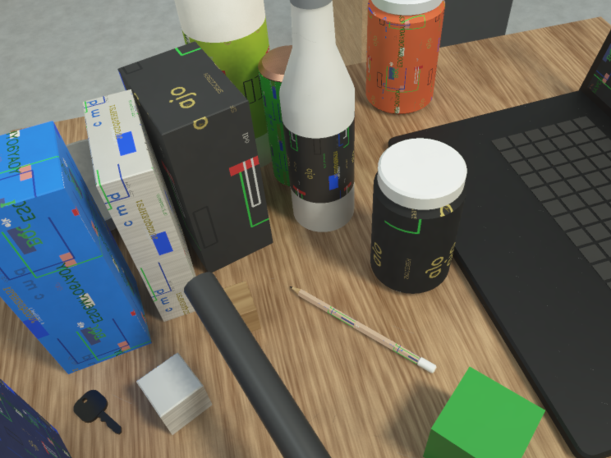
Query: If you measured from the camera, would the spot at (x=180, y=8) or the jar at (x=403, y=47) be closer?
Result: the spot at (x=180, y=8)
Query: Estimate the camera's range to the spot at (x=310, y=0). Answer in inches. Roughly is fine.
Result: ~14 inches
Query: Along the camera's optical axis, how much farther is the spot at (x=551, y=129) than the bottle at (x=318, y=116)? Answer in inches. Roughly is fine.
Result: ~6 inches
